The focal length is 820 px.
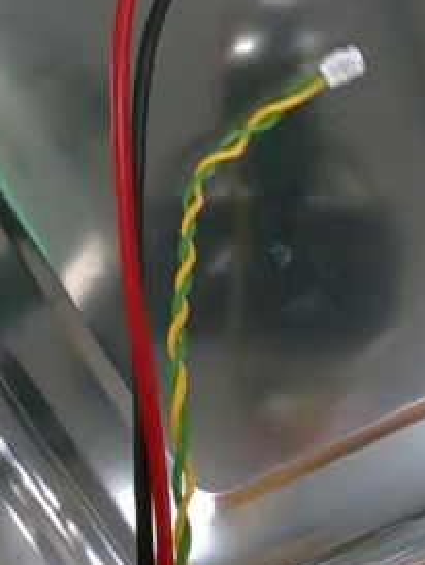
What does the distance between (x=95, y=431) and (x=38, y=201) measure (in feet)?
0.197

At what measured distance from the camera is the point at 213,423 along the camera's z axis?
8.00 inches

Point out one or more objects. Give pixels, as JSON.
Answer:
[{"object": "cables", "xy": [135, 287]}]

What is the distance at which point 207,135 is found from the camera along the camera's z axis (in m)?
0.186

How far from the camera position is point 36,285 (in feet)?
0.648

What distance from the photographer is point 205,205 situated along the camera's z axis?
190 mm

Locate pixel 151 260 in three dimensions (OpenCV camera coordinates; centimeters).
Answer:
(-1.5, -0.5, 19.4)

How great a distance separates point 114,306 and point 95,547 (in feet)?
0.221

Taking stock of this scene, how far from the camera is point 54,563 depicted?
0.676 feet

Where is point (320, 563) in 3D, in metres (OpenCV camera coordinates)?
(0.028, 0.074, 0.210)

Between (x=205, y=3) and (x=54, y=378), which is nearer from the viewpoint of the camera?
(x=205, y=3)

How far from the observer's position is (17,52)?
184 millimetres

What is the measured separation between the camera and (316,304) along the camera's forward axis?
0.635 ft

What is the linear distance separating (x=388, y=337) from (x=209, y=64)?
75 millimetres

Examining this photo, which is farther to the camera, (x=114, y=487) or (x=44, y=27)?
(x=114, y=487)

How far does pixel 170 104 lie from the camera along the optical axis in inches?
7.28
